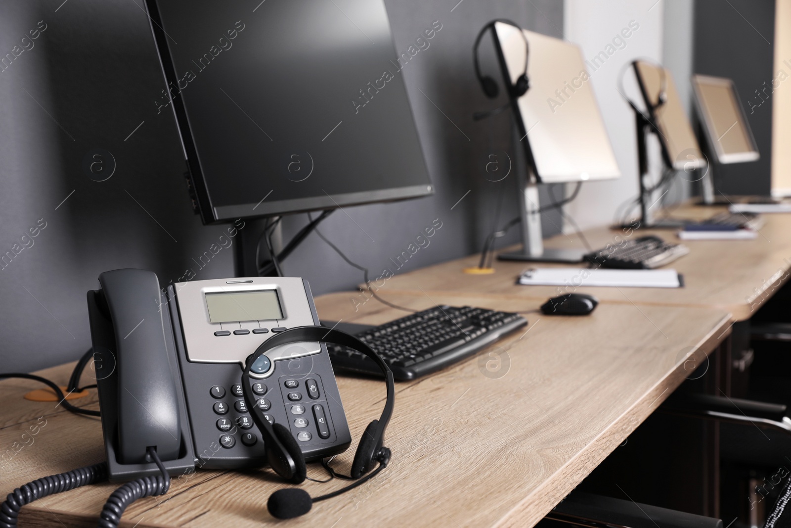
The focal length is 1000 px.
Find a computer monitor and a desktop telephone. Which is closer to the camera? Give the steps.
Computer monitor: pixel (551, 126), depth ≈ 187.9 cm
Desktop telephone: pixel (204, 371), depth ≈ 94.1 cm
Compare the depths: 94.1 < 187.9
Answer: desktop telephone
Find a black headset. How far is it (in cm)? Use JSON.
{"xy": [286, 442], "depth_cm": 88.8}
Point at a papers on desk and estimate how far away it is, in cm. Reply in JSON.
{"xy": [601, 277], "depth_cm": 163.1}
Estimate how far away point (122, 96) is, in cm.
128.6
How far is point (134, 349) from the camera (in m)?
0.913
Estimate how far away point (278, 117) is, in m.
1.194
